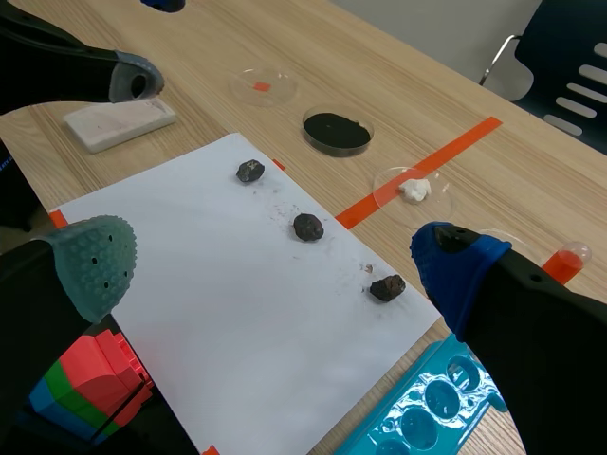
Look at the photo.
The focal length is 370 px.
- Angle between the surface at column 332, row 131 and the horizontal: 3°
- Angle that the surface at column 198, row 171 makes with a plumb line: 89°
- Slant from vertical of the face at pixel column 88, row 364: 77°
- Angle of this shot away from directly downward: 39°
